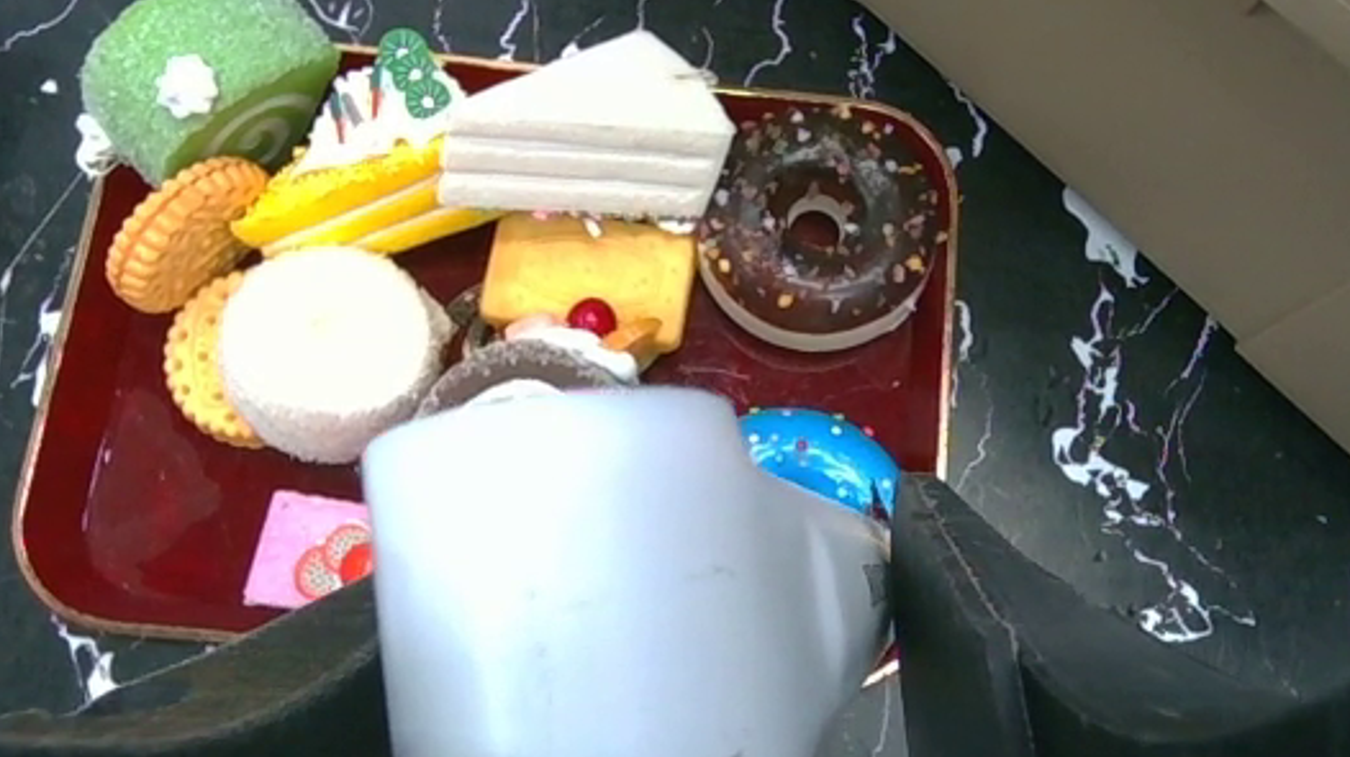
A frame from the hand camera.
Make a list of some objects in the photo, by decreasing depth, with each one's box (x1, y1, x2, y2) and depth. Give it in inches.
- chocolate donut: [698, 108, 947, 352]; 12.3 in
- yellow square pastry: [480, 213, 696, 352]; 12.0 in
- round brown cookie: [164, 272, 264, 449]; 11.9 in
- dark red tray: [13, 56, 957, 639]; 11.8 in
- blue donut: [739, 408, 901, 518]; 11.4 in
- white cake slice: [439, 31, 734, 218]; 11.2 in
- round brown cookie: [105, 157, 269, 313]; 11.1 in
- round white pastry: [218, 246, 452, 464]; 11.0 in
- pink square cookie: [244, 490, 372, 608]; 10.6 in

